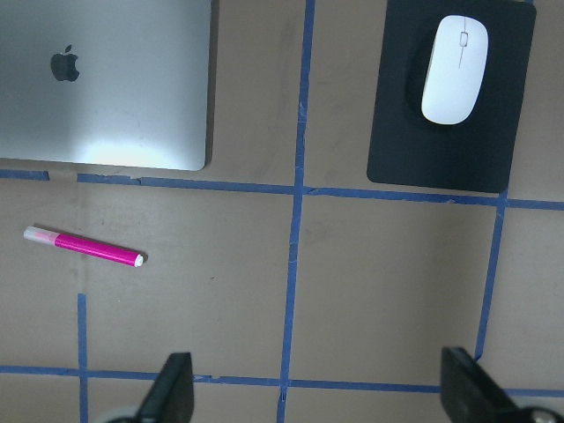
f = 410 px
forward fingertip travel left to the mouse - 28.2 cm
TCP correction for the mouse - 17.0 cm to the right; 19.6 cm up
